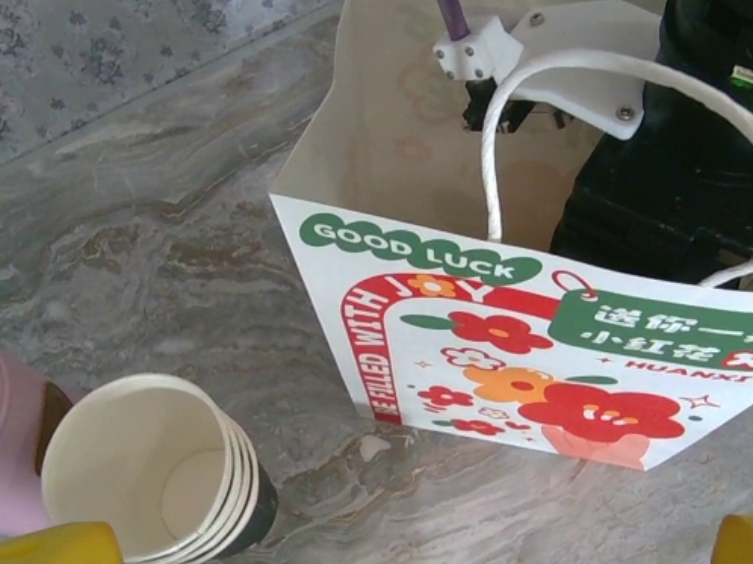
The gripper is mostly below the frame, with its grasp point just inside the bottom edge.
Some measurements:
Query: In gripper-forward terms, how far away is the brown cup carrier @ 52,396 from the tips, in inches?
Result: 9.3 inches
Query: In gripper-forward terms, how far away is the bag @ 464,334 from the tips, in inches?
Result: 6.7 inches
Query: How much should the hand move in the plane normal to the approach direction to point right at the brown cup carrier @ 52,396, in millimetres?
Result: left 220 millimetres, down 121 millimetres
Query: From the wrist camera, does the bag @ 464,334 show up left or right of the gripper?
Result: right
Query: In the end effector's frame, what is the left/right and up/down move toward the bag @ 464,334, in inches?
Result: right 0.9 inches, down 1.8 inches
